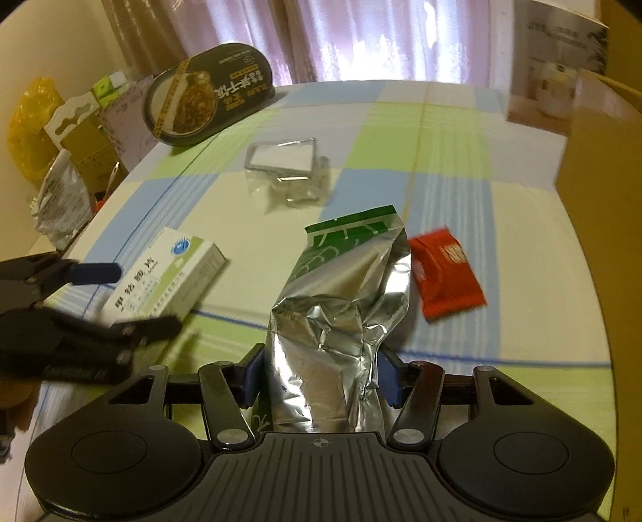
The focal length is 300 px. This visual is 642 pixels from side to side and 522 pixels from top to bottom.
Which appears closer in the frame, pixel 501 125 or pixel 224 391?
pixel 224 391

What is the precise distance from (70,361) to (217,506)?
0.13 metres

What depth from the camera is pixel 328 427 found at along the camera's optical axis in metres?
0.10

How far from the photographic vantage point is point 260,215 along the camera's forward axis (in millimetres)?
266

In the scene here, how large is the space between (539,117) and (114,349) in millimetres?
484

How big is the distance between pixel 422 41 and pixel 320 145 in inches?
42.51

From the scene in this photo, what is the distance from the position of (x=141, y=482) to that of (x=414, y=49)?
1398 mm

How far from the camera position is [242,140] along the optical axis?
1.202 feet

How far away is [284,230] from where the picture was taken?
247mm

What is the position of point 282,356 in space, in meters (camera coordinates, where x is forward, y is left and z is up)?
(0.116, 0.015, -0.031)

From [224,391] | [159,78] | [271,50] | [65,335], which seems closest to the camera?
[224,391]

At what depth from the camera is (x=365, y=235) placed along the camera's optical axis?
0.479ft

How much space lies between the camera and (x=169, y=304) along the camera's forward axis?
19.6cm

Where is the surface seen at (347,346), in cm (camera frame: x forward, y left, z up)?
(12.6, -1.2, -2.9)

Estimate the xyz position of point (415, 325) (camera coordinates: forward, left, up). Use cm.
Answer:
(17.7, -5.9, -2.9)

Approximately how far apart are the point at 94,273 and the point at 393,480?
10.23 inches

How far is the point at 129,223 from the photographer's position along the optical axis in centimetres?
31.2

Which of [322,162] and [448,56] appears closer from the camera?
[322,162]

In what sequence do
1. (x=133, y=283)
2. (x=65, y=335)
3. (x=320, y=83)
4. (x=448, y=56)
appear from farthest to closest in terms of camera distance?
(x=448, y=56), (x=320, y=83), (x=133, y=283), (x=65, y=335)

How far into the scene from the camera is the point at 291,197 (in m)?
0.26

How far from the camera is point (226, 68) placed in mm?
356

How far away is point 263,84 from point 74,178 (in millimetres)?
841

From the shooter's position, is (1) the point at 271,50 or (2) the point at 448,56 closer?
(2) the point at 448,56
